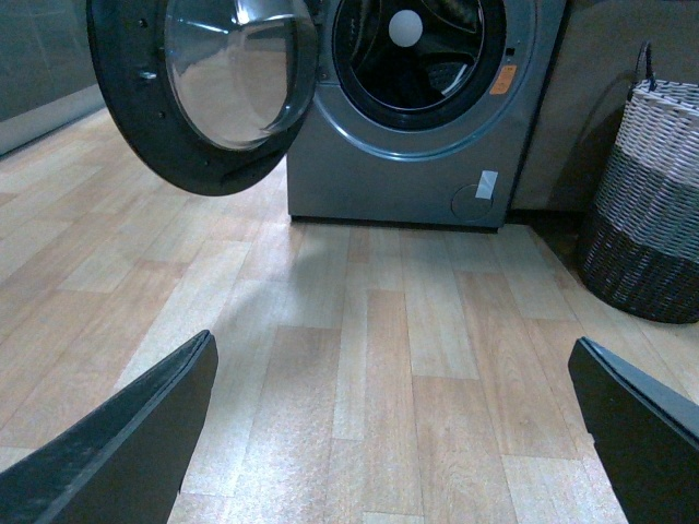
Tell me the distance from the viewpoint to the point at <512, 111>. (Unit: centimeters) 101.6
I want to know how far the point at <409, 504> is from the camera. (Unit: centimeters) 59.9
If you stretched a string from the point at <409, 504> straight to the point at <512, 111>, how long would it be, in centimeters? 86.4
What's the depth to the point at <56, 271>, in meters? 0.995
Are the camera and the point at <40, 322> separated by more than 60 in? no
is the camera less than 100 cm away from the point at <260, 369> yes
